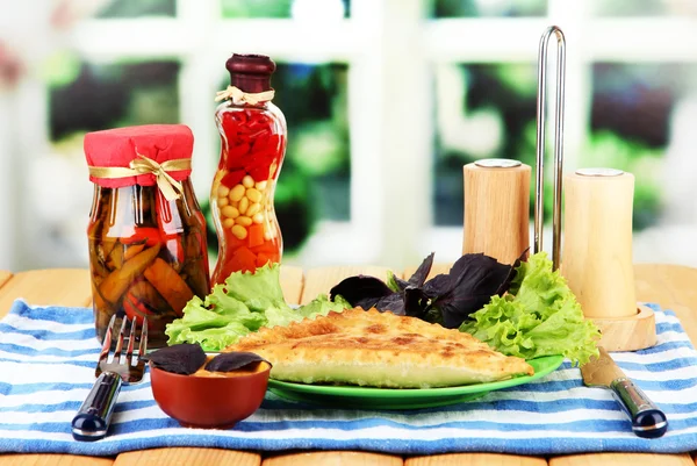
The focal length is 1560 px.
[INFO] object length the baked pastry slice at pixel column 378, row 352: 18.5 centimetres
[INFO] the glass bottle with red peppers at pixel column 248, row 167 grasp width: 4.6 centimetres
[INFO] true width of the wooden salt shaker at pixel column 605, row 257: 5.1 centimetres
